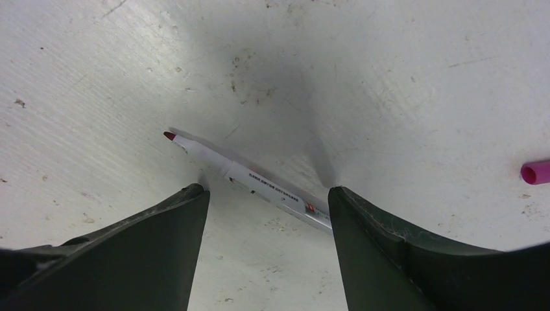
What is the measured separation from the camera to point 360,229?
98 mm

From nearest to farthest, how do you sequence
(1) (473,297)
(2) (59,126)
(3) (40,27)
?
1. (1) (473,297)
2. (3) (40,27)
3. (2) (59,126)

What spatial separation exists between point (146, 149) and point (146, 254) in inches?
2.93

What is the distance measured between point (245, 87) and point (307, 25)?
0.036 m

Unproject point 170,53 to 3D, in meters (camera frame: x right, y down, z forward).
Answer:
(-0.043, -0.042, 0.117)

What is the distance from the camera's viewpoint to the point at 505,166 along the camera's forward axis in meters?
0.151

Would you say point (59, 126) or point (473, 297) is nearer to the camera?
point (473, 297)

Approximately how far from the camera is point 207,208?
0.160 meters

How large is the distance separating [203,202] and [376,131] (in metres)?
0.093

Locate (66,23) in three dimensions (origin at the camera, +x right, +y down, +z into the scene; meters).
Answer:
(-0.081, -0.052, 0.110)

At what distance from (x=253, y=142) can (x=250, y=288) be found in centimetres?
11.7

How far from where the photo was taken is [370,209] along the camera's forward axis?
10.6 cm

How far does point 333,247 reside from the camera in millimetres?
179

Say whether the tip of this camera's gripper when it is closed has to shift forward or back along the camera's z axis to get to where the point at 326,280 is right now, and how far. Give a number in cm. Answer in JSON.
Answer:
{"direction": "forward", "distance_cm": 4.7}

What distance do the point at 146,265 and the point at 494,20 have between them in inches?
6.17

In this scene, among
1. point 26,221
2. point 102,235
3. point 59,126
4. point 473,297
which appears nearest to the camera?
point 473,297

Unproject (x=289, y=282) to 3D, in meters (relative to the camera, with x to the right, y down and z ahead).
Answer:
(0.012, 0.089, 0.196)

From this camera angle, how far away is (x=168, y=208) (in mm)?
103

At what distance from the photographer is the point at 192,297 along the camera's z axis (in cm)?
20.2

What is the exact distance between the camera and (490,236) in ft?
0.587

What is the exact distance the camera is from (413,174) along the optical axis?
0.152 metres

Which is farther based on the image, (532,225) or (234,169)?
(532,225)

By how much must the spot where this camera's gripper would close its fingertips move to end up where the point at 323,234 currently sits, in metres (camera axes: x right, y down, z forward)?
(0.034, 0.031, 0.024)

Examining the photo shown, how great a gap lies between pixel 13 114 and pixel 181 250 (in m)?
0.103

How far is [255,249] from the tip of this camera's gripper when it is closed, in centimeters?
5.1

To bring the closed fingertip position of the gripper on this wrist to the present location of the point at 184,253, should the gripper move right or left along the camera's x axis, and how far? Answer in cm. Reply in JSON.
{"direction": "left", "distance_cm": 3.2}

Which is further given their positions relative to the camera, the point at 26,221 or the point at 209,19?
the point at 26,221
